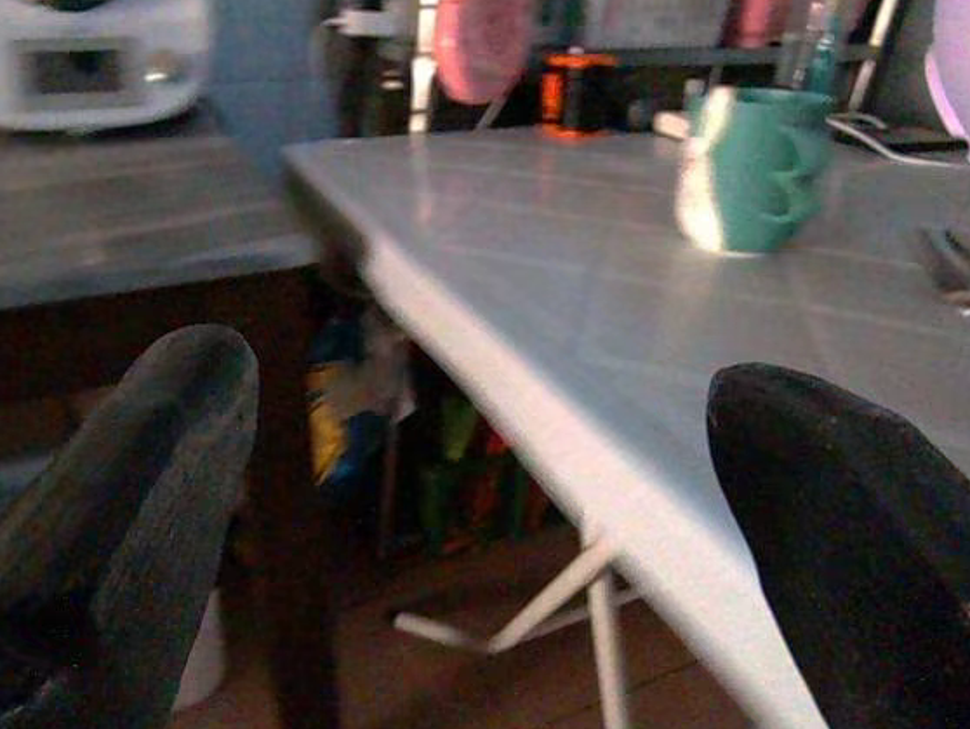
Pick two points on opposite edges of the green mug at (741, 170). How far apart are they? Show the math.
Real size ≈ 7.7 cm
Edges: (682, 166), (822, 177)
Size in pixels = √((822 - 682)² + (177 - 166)²) = 140 px
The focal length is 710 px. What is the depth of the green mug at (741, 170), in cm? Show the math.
Depth = focal length × real size / size in pixels = 710 × 7.7 / 140 = 39.0 cm
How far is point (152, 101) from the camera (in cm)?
74.2
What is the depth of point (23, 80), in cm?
71.4
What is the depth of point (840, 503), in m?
0.071
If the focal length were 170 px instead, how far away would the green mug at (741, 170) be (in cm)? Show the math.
Depth = focal length × real size / size in pixels = 170 × 7.7 / 140 = 9.3 cm
